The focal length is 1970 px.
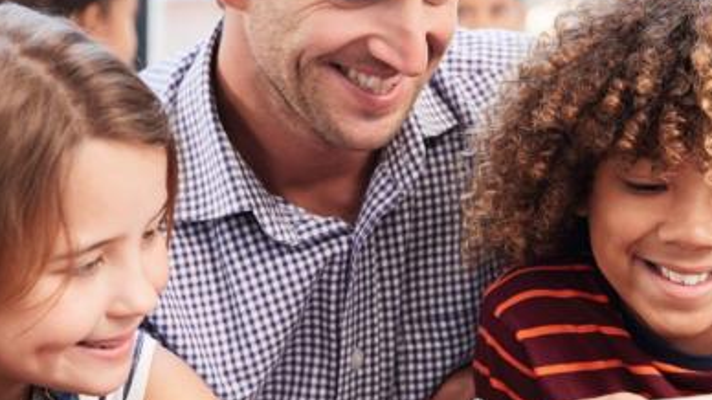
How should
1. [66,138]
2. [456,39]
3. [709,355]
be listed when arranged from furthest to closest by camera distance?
[456,39], [709,355], [66,138]

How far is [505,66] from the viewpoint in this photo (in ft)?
6.24

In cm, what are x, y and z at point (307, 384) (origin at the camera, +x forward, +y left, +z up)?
(176, 4, -16)

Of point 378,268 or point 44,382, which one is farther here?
point 378,268

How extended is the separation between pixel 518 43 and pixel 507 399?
0.45 m

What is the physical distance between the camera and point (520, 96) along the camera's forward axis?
168cm

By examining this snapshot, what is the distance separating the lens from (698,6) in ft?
5.23

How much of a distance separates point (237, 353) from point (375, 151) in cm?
22

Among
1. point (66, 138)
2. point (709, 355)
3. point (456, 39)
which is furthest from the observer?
point (456, 39)

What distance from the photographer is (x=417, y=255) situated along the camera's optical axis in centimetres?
180

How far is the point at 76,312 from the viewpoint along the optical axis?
1270 mm

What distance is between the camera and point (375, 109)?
1637mm

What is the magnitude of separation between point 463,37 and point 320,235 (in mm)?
303

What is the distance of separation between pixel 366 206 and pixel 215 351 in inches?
7.3

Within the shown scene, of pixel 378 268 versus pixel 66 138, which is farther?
pixel 378 268

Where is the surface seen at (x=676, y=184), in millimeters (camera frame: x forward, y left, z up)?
(1557, -254, 12)

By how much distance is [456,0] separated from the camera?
1.68m

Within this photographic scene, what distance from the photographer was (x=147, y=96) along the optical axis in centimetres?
135

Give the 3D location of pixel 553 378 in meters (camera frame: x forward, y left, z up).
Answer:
(1.60, -0.16, -0.15)

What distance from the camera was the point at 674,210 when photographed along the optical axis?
1552 mm

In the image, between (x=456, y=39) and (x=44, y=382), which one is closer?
(x=44, y=382)

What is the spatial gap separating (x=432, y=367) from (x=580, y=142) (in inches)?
11.6

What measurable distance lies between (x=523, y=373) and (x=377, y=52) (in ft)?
0.95
